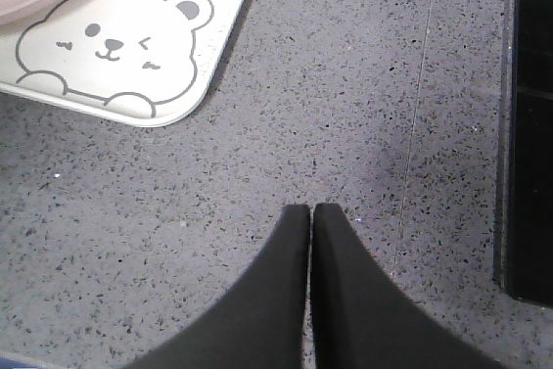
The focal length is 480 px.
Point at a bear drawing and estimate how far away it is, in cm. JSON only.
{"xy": [124, 48], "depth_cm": 31.5}
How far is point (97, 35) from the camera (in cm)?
31.8
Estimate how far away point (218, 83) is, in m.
0.312
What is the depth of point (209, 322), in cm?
6.9
